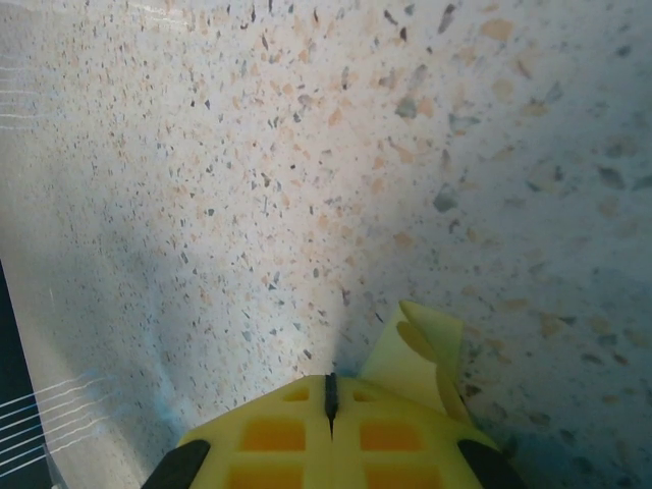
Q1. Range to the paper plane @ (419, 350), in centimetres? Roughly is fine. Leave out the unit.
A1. 7

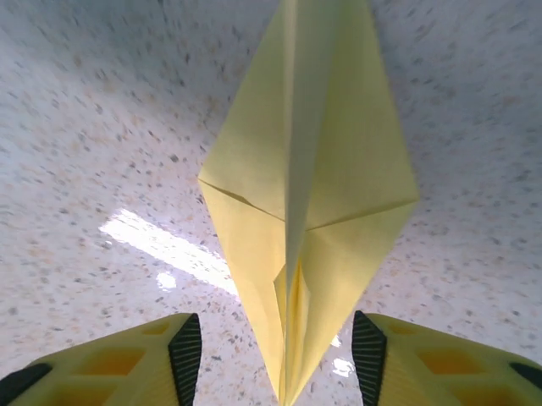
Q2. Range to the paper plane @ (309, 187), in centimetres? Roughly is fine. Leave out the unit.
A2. 15

